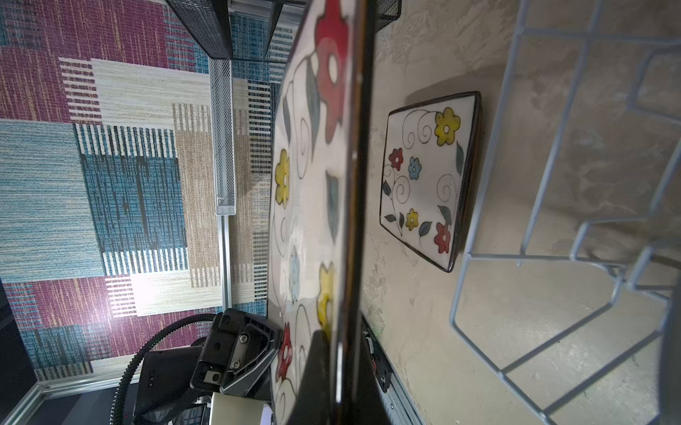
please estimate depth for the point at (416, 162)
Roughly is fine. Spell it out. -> three hundred eighty-five millimetres
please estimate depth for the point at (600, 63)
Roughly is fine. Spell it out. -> one hundred ninety-nine millimetres
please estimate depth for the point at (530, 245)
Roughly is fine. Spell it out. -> two hundred fifty-six millimetres
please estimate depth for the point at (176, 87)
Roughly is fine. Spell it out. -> six hundred thirty-six millimetres
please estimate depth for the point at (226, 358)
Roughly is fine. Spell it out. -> two hundred thirty-six millimetres
